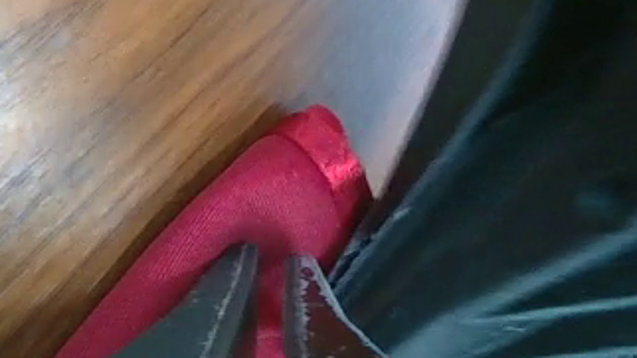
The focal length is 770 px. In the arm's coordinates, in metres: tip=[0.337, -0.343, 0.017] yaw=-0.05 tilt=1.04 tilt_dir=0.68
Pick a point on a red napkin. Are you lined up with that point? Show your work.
Red napkin: at (293, 196)
Spot straight below the gripper: (266, 266)
Offset right in the image ≈ 0.004 m
Offset up in the image ≈ 0.013 m
Image right, in the arm's axes = (cos(yaw), sin(yaw)) = (cos(-0.05), sin(-0.05)) = (0.999, -0.050)
Image up, in the arm's axes = (-sin(yaw), cos(yaw)) = (0.050, 0.999)
Move = offset right × image right + offset up × image up = 0.004 × (0.999, -0.050) + 0.013 × (0.050, 0.999) = (0.005, 0.013) m
Target = tip + move = (0.337, -0.343) + (0.005, 0.013) = (0.342, -0.330) m
Distance to move = √(0.005² + 0.013²) = 0.014 m
Lined up (within 0.02 m)? 0.014 < 0.02, so yes
